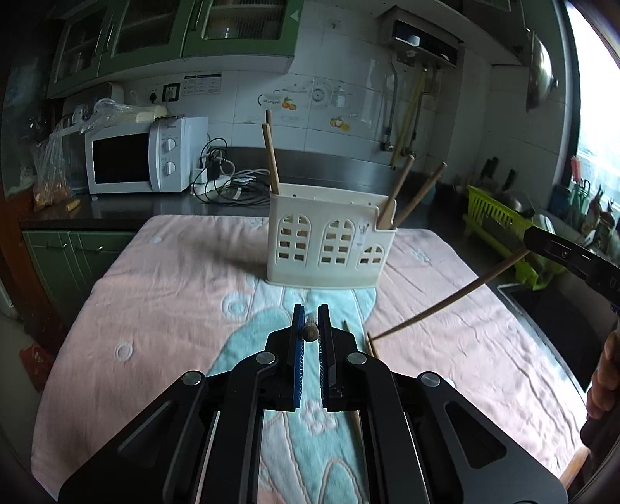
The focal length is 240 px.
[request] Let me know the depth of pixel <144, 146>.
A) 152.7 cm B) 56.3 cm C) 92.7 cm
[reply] B) 56.3 cm
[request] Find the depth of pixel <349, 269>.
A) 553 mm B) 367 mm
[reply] B) 367 mm
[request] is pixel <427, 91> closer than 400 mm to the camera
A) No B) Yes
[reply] A) No
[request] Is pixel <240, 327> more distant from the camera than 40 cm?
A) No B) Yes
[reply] A) No
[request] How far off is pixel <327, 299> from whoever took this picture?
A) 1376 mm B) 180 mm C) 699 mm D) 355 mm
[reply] D) 355 mm
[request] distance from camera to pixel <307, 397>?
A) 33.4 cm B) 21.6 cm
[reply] B) 21.6 cm
